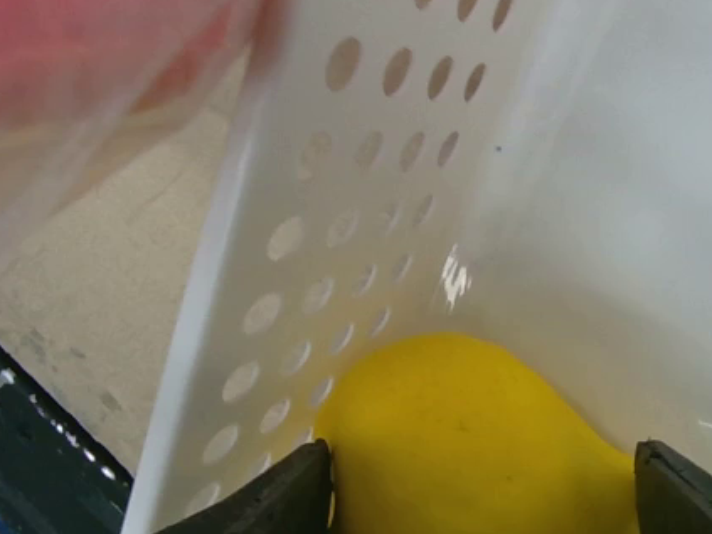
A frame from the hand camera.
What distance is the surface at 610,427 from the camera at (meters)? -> Approximately 0.171m
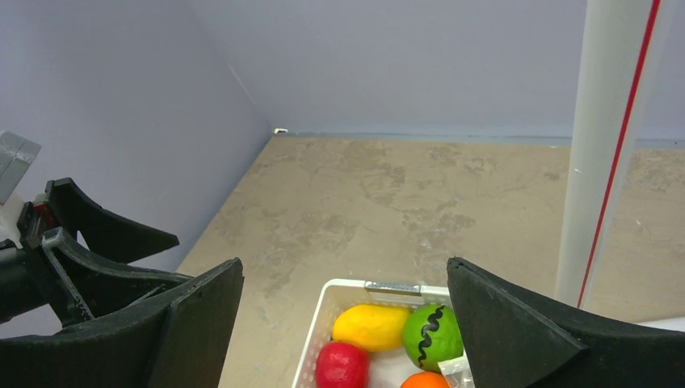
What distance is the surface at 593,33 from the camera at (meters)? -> Approximately 0.128m
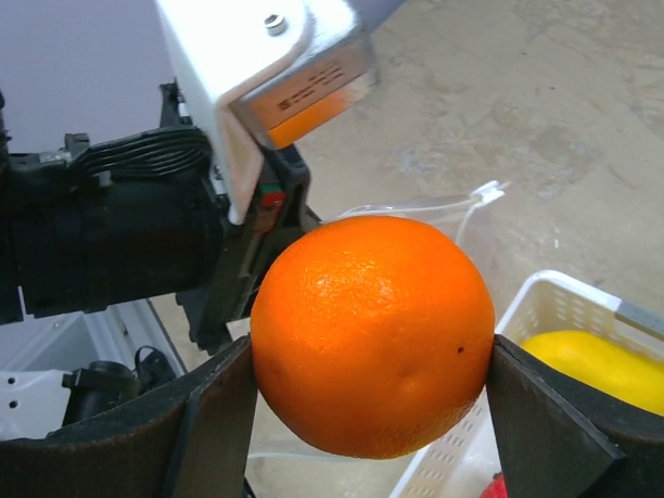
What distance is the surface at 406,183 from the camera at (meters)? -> Approximately 0.543m
